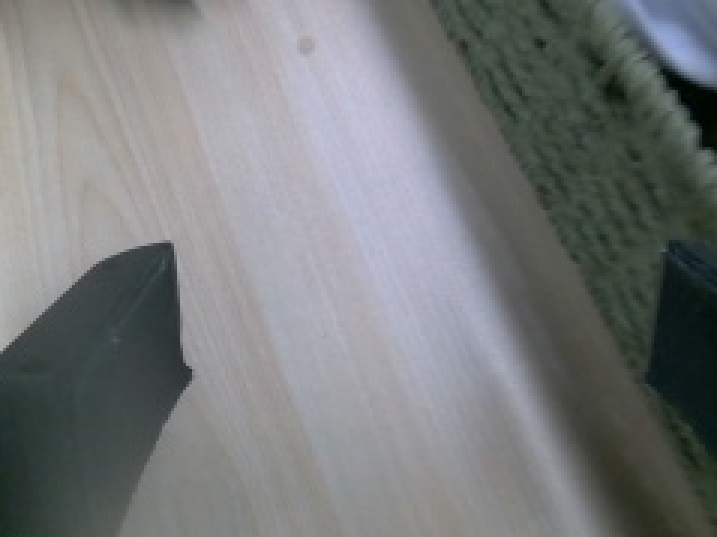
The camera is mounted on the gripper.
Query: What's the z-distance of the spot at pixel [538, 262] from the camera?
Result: roughly 18.2 cm
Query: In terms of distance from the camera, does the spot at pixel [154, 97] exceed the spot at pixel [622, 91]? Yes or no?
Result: yes
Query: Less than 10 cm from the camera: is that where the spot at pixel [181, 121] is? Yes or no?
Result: no
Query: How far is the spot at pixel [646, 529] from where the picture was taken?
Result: roughly 16.2 cm
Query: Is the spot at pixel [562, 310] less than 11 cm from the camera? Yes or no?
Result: no
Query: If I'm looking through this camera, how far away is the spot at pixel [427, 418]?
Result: roughly 17.4 cm
